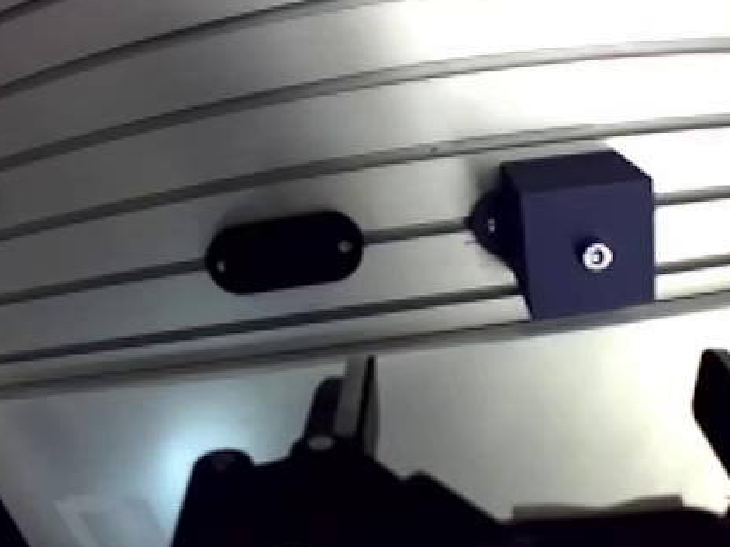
How far does the camera sit from the dark blue block at <575, 238>?
[A] 18.1 centimetres
[B] 34.4 centimetres
[B]

Less than 50 centimetres from the camera: is that where the spot at pixel <225, 33> is?
[A] Yes
[B] No
[A]

Find the difference in distance from the camera, the spot at pixel <57, 428> versus the spot at pixel <327, 73>.
[A] 17.9 centimetres
[B] 10.5 centimetres
[B]

What distance is the slotted aluminium table at <383, 68> from the camera at?
[A] 63.1 centimetres
[B] 38.1 centimetres
[C] 172.4 centimetres
[D] 104.3 centimetres
[B]

Determine the distance from the dark blue block at <575, 238> to the spot at pixel <171, 197>.
[A] 25.8 centimetres
[B] 13.1 centimetres
[C] 51.0 centimetres
[A]

How far back from the lens is the spot at pixel <171, 197>?
[A] 91.8 centimetres
[B] 42.7 centimetres
[B]

Can you tell how far the spot at pixel <69, 301> is from the camera?
[A] 103.9 centimetres
[B] 69.0 centimetres
[C] 45.9 centimetres
[C]

Distance of the spot at pixel <199, 178> from camera < 30 centimetres?
[A] Yes
[B] No
[B]

